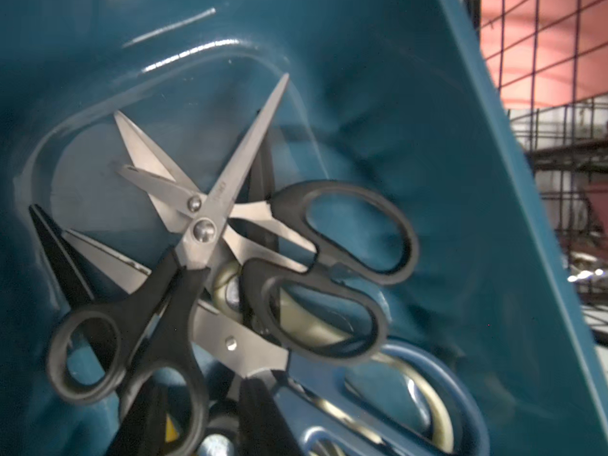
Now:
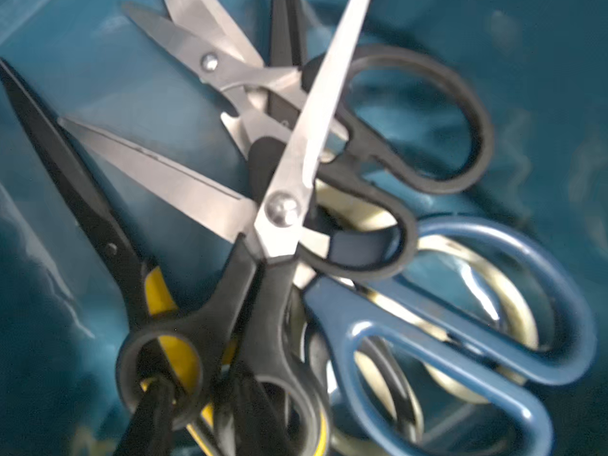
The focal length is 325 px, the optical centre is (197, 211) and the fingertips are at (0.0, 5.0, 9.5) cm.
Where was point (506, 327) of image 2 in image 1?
[431, 434]
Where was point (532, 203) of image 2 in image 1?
[463, 346]
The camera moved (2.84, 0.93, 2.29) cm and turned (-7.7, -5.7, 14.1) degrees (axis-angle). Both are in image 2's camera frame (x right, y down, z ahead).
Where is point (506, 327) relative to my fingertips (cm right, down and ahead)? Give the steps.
In image 1: (431, 434)
Lens distortion: small
Corrected for the turn = (431, 434) rotated by (7.7, 5.7, -14.1) degrees = (509, 325)
Disparity in x = 509 − 506 = 3 px, too small to triangulate
Depth ≈ 10.8 cm
Right of the camera ≈ 10.3 cm
Down from the camera ≈ 3.6 cm
From the fingertips = (right, down, depth) − fingertips = (10.3, 3.6, 10.8) − (0.0, 5.0, 9.5) = (10.3, -1.4, 1.3) cm
Is that point where the fingertips would close? no
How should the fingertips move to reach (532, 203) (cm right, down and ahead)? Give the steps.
In image 1: (463, 346)
Lens distortion: small, but non-square pixels can throw off triangulation
Depth ≈ 9.3 cm
Right of the camera = (x − centre x) × depth / focal length = (532 − 197) × 9.3 / 325 = 9.6 cm
Down from the camera = (y − centre y) × depth / focal length = (203 − 211) × 9.3 / 325 = -0.2 cm
From the fingertips = (right, down, depth) − fingertips = (9.6, -0.2, 9.3) − (0.0, 5.0, 9.5) = (9.6, -5.2, -0.2) cm
Is that point where the fingertips would close? no
